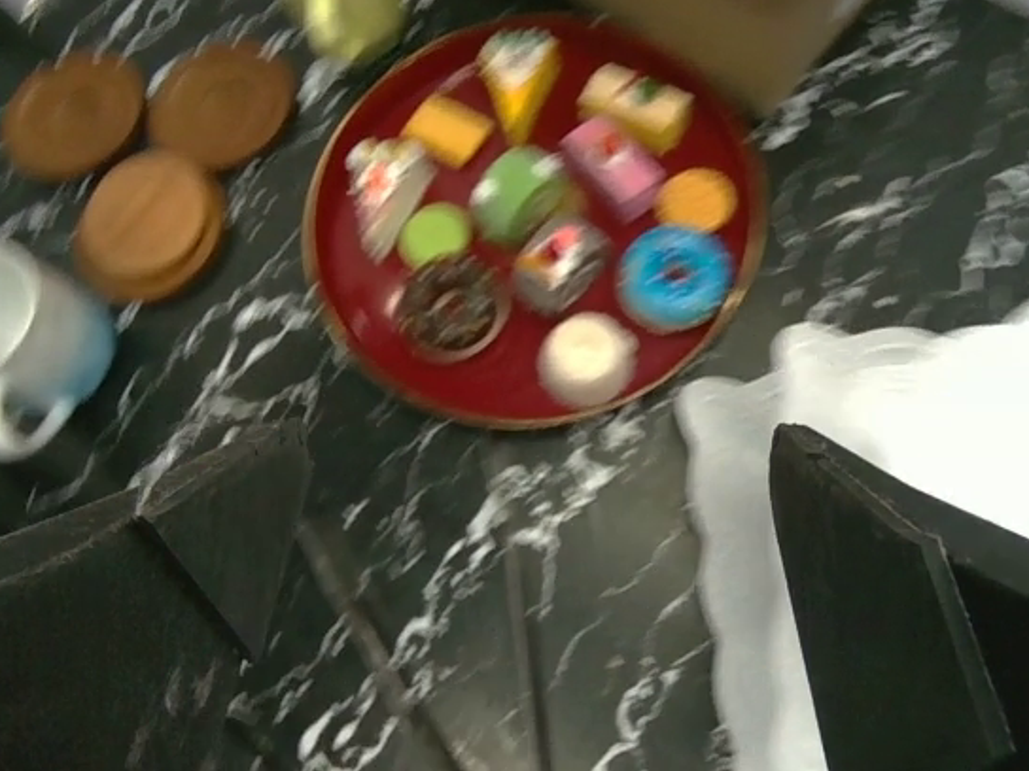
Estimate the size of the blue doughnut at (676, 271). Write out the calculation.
True size ≈ 7.1 cm
Edges: (619, 279), (732, 279)
Size in pixels = 732 - 619 = 113 px
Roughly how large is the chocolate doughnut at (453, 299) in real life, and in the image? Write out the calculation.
True size ≈ 6.6 cm
Edges: (414, 345), (489, 270)
Size in pixels = sqrt((489 - 414)^2 + (345 - 270)^2) = 106 px
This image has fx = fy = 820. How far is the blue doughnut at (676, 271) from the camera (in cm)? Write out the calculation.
Depth = focal length * true size / size in pixels = 820 * 7.1 / 113 = 51.5 cm
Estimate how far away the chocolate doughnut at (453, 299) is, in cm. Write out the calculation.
Depth = focal length * true size / size in pixels = 820 * 6.6 / 106 = 51.1 cm
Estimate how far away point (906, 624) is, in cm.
9.0
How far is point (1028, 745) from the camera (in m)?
0.07
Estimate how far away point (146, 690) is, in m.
0.09
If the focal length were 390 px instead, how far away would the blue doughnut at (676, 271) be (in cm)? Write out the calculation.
Depth = focal length * true size / size in pixels = 390 * 7.1 / 113 = 24.5 cm
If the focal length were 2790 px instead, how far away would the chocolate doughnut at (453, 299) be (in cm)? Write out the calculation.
Depth = focal length * true size / size in pixels = 2790 * 6.6 / 106 = 173.7 cm
